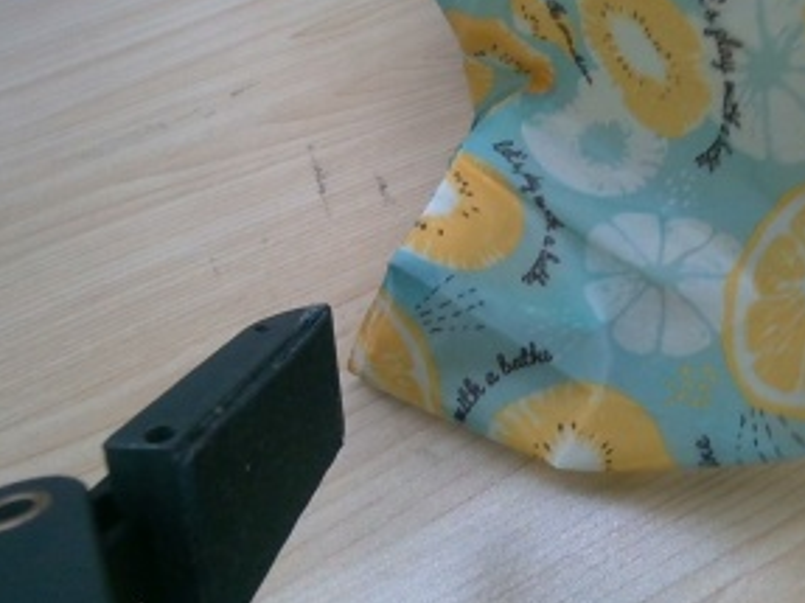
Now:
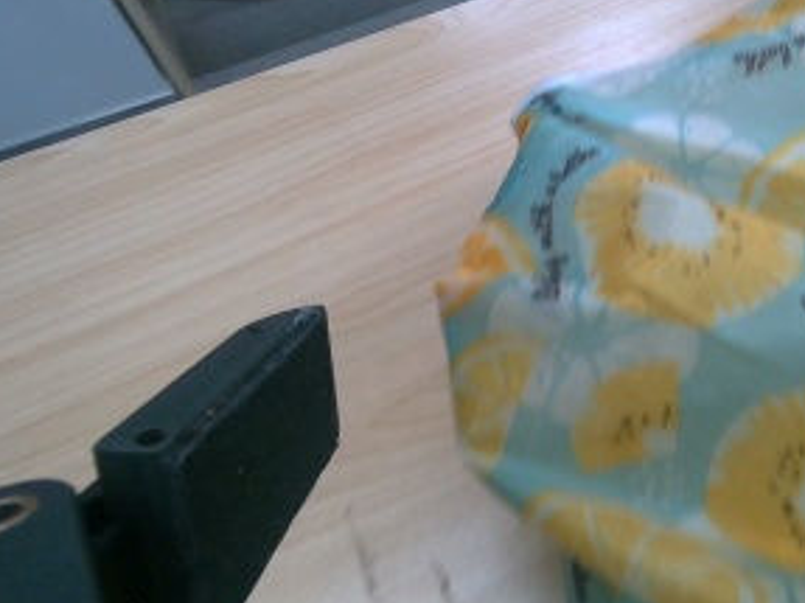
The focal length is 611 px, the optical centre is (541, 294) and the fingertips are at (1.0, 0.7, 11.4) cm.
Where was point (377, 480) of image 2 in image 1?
[334, 127]
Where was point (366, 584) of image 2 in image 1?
[319, 188]
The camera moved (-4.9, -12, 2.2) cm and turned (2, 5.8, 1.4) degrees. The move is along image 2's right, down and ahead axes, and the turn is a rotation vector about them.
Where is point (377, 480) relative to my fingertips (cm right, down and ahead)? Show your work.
In image 1: (334, 127)
Lens distortion: small
With the camera's turn undone = (334, 127) rotated by (-2, -5.8, -1.4) degrees = (261, 149)
Parallax in y = 149 − 480 = -331 px
Pixels from centre = 149 − 294 = -145 px
Depth = (focal length × move down − pixels from centre × move ahead) ÷ parallax = (611 × (-12) − (-145) × 2.2) ÷ (-331) = (-7332 − (-319)) ÷ (-331) = -7013 ÷ (-331) = 21.2 cm
Right of the camera = (x − centre x) × depth ÷ focal length = (377 − 541) × 21.2 ÷ 611 = -5.7 cm
Down from the camera = (y − centre y) × depth ÷ focal length = (480 − 294) × 21.2 ÷ 611 = 6.5 cm
From the fingertips = (right, down, depth) − fingertips = (-5.7, 6.5, 21.2) − (1.0, 0.7, 11.4) = (-6.7, 5.8, 9.8) cm
Between the fingers? no
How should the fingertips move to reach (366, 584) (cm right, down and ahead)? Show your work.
In image 1: (319, 188)
Lens distortion: small
With the camera's turn undone = (319, 188) rotated by (-2, -5.8, -1.4) degrees = (245, 212)
Parallax in y = 212 − 584 = -372 px
Pixels from centre = 212 − 294 = -82 px
Depth = (focal length × move down − pixels from centre × move ahead) ÷ parallax = (611 × (-12) − (-82) × 2.2) ÷ (-372) = (-7332 − (-180.4)) ÷ (-372) = -7151.6 ÷ (-372) = 19.2 cm
Right of the camera = (x − centre x) × depth ÷ focal length = (366 − 541) × 19.2 ÷ 611 = -5.5 cm
Down from the camera = (y − centre y) × depth ÷ focal length = (584 − 294) × 19.2 ÷ 611 = 9.1 cm
From the fingertips = (right, down, depth) − fingertips = (-5.5, 9.1, 19.2) − (1.0, 0.7, 11.4) = (-6.5, 8.4, 7.8) cm
Between the fingers? no
